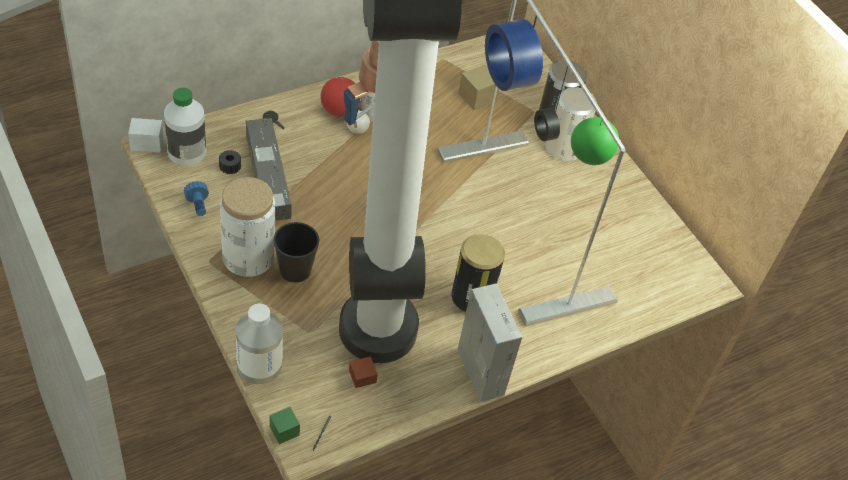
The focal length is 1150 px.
How far away does the block located at x=146, y=135 sit from the point where this was shot? Report lengths in m. Digits only.
Answer: 1.89
How distant is the box located at x=489, y=342 from the block located at x=146, y=135? Report lengths in m. Digits only.
Answer: 0.69
Work out which of the box located at x=489, y=342 and the spot at pixel x=259, y=172 is closer to the camera.
Answer: box located at x=489, y=342
